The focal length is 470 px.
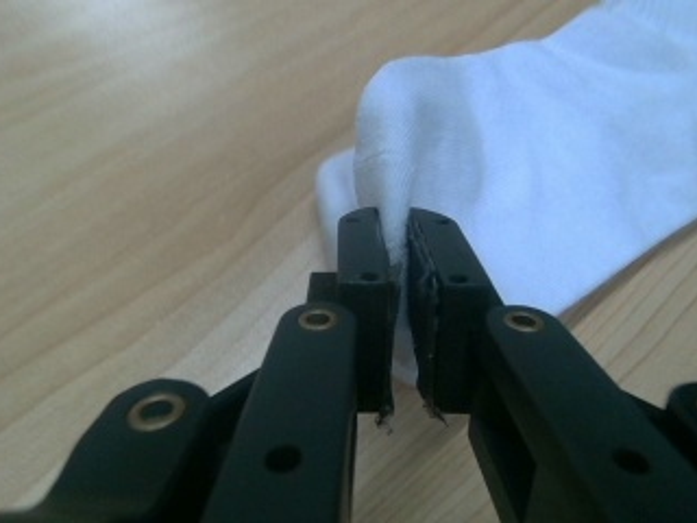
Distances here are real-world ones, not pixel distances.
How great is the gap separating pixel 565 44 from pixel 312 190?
0.369ft

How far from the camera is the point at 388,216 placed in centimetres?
10.7

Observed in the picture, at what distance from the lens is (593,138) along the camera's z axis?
0.498ft

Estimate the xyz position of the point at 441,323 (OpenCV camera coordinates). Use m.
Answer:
(0.016, 0.011, 0.080)

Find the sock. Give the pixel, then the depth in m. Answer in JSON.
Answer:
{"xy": [573, 153], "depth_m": 0.148}

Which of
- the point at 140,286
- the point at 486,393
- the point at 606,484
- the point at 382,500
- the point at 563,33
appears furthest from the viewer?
the point at 563,33

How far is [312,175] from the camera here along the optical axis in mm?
165

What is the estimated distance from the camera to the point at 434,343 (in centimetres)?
8.2

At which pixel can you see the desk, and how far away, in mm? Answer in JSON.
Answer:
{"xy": [86, 164], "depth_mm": 169}

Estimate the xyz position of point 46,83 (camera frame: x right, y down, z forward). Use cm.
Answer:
(-11.7, -6.9, 18.5)

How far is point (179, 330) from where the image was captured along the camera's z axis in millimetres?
143

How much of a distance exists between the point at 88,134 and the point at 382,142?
12.2cm

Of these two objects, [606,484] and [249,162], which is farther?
[249,162]

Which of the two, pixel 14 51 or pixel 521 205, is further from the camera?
pixel 14 51

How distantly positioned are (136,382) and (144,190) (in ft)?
0.216

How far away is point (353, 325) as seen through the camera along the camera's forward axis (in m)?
0.074

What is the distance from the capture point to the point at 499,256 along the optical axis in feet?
0.429

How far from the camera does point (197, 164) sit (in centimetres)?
16.8
